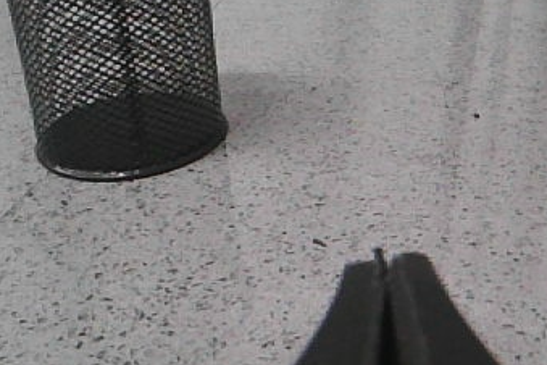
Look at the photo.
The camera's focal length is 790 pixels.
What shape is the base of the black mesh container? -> Its base is round.
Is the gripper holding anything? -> No, the gripper isn't holding anything.
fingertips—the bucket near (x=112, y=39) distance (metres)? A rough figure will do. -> about 0.22 m
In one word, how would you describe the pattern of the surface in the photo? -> Speckled
